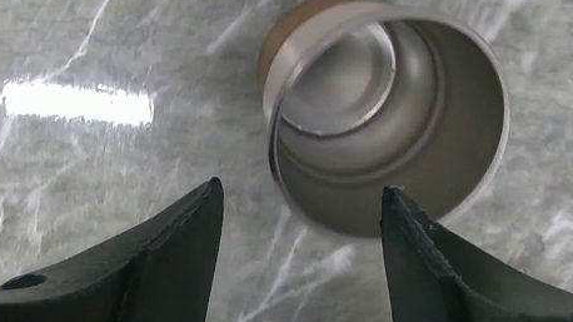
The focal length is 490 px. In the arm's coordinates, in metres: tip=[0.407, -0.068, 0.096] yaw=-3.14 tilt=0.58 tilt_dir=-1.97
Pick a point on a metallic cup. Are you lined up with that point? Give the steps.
Metallic cup: pixel (382, 95)
Where the gripper would land: (298, 187)
Error right in the image ≈ 0.053 m
Error up in the image ≈ 0.009 m
Image right, in the arm's axes = (cos(yaw), sin(yaw)) = (cos(-3.14), sin(-3.14)) = (-1.000, -0.002)
Image up, in the arm's axes = (-sin(yaw), cos(yaw)) = (0.002, -1.000)
Move = error right · image right + error up · image up = 0.053 · (-1.000, -0.002) + 0.009 · (0.002, -1.000) = (-0.053, -0.009) m
Target = tip + move = (0.407, -0.068) + (-0.053, -0.009) = (0.354, -0.077) m
Distance to move = √((-0.053)² + (-0.009)²) = 0.054 m
Lined up (within 0.02 m)? 0.054 ≥ 0.02, so no
